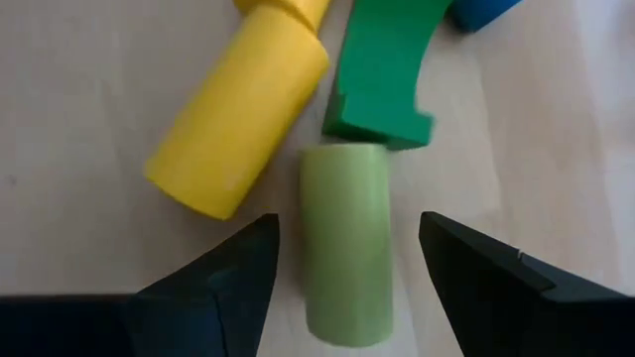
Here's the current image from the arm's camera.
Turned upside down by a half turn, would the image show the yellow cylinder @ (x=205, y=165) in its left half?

no

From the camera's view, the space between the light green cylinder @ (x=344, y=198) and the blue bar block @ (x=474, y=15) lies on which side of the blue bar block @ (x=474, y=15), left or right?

left

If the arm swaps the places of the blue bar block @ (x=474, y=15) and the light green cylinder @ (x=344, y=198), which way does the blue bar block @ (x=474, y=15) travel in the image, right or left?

left

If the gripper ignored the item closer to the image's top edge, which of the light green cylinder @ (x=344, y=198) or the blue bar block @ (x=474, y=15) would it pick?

the light green cylinder

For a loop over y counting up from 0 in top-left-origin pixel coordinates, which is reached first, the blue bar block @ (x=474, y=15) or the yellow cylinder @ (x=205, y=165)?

the blue bar block

